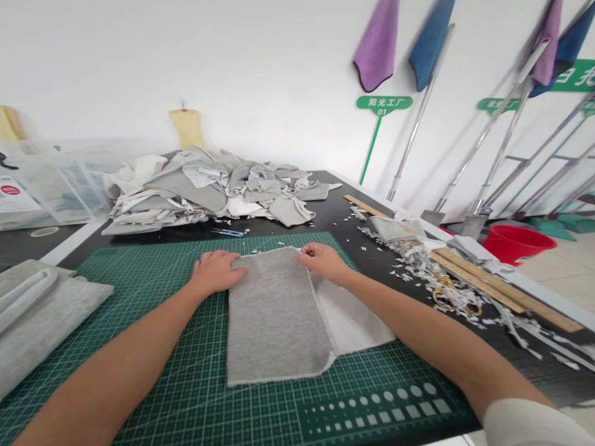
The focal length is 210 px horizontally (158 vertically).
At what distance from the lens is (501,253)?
182.9 centimetres

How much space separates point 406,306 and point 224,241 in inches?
17.09

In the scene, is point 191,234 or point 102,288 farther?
point 191,234

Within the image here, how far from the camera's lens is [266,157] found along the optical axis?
1.15 m

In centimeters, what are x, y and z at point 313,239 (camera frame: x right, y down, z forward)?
(4.2, 5.8, 58.8)

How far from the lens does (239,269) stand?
417 millimetres

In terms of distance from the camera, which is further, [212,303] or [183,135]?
[183,135]

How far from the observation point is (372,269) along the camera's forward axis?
1.610 ft

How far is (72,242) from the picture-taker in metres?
0.55

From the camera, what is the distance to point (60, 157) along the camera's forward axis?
0.77m

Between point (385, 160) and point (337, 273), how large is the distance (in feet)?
4.20

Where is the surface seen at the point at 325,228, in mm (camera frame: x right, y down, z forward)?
(83, 22, 650)

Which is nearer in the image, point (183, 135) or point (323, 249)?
point (323, 249)

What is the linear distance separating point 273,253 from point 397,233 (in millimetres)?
340

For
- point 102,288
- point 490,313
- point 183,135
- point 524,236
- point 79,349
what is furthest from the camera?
point 524,236

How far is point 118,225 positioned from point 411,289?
77.6 centimetres

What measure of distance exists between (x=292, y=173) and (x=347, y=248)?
1.754ft

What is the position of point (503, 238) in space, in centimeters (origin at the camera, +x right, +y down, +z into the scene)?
(148.0, 14.5, 167.4)

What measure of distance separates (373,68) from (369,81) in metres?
0.06

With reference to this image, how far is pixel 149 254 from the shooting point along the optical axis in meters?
0.50

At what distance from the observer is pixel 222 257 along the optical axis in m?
0.43

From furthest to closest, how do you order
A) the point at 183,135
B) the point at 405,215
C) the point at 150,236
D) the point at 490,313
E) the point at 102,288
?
the point at 183,135, the point at 405,215, the point at 150,236, the point at 490,313, the point at 102,288

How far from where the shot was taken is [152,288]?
0.40 metres
